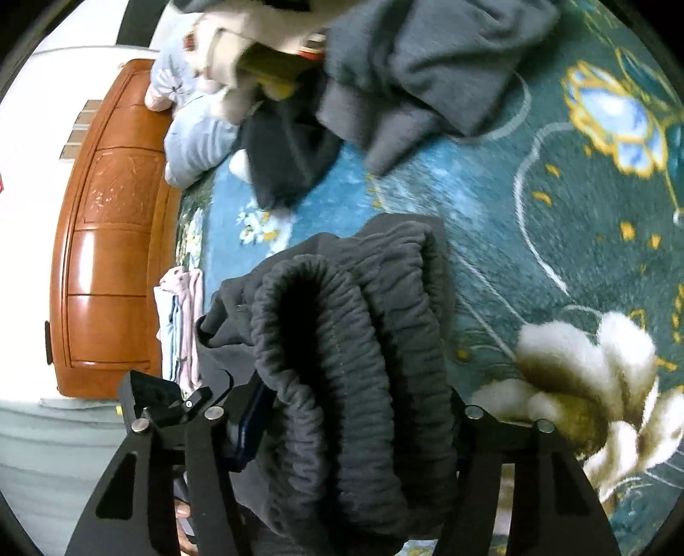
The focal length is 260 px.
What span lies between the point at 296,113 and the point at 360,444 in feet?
0.836

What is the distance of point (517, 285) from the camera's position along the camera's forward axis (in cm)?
11.9

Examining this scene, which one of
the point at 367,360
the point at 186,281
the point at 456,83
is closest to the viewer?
the point at 367,360

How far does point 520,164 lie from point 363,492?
0.174 meters

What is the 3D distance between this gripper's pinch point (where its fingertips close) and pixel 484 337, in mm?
82

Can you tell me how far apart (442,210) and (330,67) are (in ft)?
0.415

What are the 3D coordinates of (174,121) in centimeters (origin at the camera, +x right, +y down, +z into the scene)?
(-40.8, -41.9, 44.5)

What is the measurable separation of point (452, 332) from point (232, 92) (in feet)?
1.067

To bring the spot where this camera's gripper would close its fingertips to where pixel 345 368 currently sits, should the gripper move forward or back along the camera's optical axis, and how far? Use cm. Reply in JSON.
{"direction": "back", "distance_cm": 5.0}

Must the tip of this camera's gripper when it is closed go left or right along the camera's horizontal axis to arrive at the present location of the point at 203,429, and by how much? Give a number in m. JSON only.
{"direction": "left", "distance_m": 0.044}

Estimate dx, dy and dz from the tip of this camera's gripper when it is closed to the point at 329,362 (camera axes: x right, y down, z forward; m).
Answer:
(-0.005, -0.014, -0.047)

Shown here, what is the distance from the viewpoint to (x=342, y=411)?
0.076m

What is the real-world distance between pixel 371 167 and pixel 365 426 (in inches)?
7.22

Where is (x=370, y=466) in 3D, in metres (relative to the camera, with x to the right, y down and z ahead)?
(0.009, 0.052, 0.065)

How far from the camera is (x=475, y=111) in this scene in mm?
111

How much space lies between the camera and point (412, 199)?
17.2 centimetres

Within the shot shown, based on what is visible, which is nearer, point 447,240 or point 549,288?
point 549,288

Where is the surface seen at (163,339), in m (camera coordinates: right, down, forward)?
(-0.462, 0.124, 0.563)

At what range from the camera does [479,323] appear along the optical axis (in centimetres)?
13.5

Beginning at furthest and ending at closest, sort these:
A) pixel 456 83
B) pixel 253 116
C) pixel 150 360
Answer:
1. pixel 150 360
2. pixel 253 116
3. pixel 456 83

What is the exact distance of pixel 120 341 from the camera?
0.759 m

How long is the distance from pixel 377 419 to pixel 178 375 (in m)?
0.617

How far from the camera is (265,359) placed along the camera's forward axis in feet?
0.257

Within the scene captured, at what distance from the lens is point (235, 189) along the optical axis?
17.57 inches

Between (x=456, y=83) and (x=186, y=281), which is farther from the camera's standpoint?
(x=186, y=281)

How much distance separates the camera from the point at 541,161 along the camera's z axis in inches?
4.04

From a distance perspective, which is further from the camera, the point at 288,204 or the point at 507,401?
the point at 288,204
